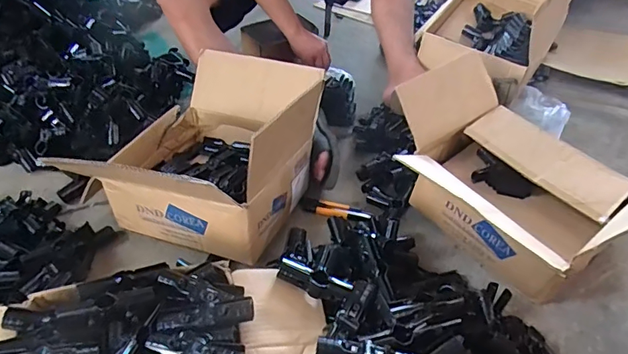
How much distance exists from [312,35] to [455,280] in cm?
78.7

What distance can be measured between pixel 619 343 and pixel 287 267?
0.592 meters

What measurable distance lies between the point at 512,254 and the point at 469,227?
8.9 cm

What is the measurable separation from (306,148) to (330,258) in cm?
29.8

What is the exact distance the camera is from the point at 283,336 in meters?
0.684

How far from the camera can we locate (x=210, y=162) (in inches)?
39.91

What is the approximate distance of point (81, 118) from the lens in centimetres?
110.2

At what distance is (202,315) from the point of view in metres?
0.655

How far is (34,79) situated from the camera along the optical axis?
3.930 feet

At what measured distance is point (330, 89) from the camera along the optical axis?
48.71 inches

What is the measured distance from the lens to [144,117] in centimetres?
112.9

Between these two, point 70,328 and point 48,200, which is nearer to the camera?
point 70,328

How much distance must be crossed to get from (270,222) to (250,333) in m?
0.249

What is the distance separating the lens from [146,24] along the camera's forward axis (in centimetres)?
164.7

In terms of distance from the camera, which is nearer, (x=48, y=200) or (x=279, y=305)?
(x=279, y=305)

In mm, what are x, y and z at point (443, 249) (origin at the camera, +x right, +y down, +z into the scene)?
(265, 149, 962)

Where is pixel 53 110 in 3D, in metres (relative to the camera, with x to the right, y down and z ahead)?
(-0.614, -0.157, 1.106)

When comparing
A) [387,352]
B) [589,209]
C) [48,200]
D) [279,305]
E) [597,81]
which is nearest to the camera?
[387,352]

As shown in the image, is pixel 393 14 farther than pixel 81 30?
No

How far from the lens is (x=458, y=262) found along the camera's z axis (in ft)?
3.056

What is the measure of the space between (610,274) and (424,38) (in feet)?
2.320

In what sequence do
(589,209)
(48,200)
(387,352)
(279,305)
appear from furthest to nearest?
(48,200) → (589,209) → (279,305) → (387,352)

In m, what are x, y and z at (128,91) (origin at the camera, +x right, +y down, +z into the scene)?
(-0.462, -0.212, 1.168)
